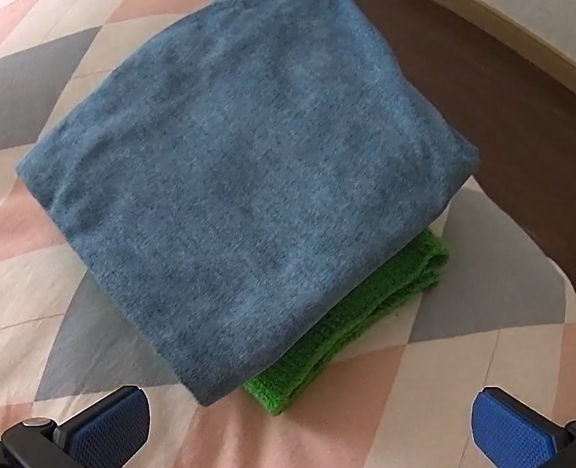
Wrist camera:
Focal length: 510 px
Looking at pixel (546, 110) and pixel (535, 347), what sits nearer the lens is pixel (535, 347).
Relative to the camera, pixel (220, 33) sits at a depth of 35 cm.
Measured point to point, pixel (546, 110) and pixel (201, 30) are 99 cm apart.
The distance from the camera to pixel (550, 242) is 94 cm.
The estimated distance from pixel (535, 347) to pixel (53, 106) is 46 cm.
The distance between the lens and pixel (53, 106) is 44 cm.
